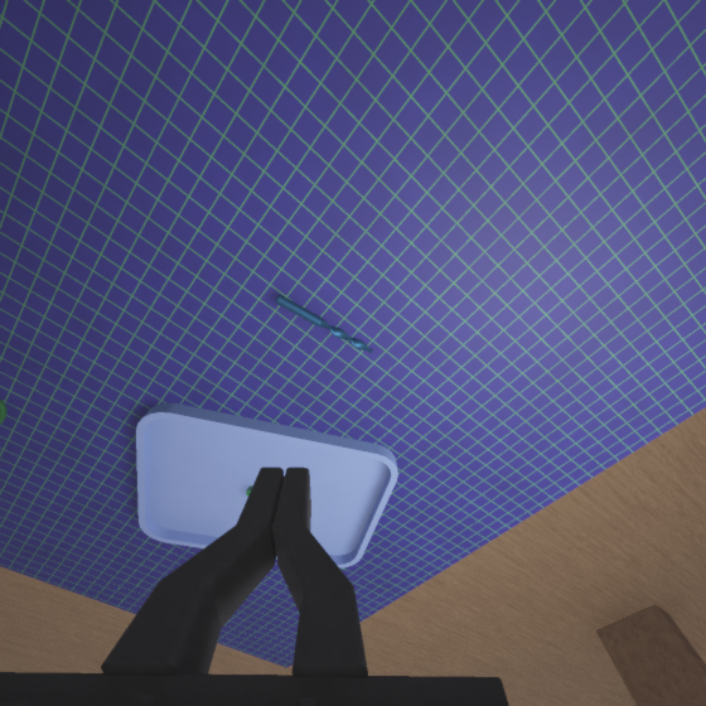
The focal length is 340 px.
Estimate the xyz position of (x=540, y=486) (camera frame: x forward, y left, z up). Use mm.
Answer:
(414, -230, -163)

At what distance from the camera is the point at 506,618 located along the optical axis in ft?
6.823

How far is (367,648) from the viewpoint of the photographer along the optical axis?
2.238m

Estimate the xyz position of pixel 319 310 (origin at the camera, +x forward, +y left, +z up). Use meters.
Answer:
(0.308, 0.031, 0.039)

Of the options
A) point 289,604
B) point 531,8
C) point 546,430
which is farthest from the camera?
point 289,604

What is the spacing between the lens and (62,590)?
1901 millimetres

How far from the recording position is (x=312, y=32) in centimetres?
22.0

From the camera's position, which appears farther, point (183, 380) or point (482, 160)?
point (183, 380)

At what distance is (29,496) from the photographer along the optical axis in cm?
41.4

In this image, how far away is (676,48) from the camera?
0.226 metres

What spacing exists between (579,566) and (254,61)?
248.3 cm

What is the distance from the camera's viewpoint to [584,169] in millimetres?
258

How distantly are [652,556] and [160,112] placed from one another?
8.727 feet

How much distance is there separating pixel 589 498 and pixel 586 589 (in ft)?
2.597

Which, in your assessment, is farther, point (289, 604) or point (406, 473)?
point (289, 604)

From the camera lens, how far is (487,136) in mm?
248

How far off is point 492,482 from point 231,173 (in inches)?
16.66
